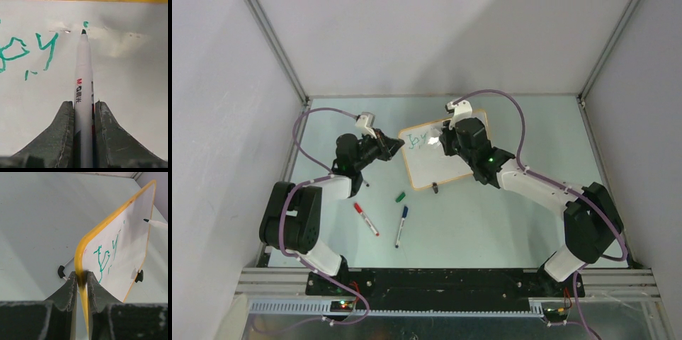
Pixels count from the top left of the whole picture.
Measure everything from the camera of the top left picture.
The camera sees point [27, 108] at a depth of 0.255 metres.
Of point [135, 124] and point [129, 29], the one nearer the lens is point [129, 29].
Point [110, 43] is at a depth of 0.208 metres.
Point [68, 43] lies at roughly 0.215 metres from the camera.
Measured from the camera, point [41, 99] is 0.247 metres away.
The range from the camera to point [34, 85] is 0.241 metres.
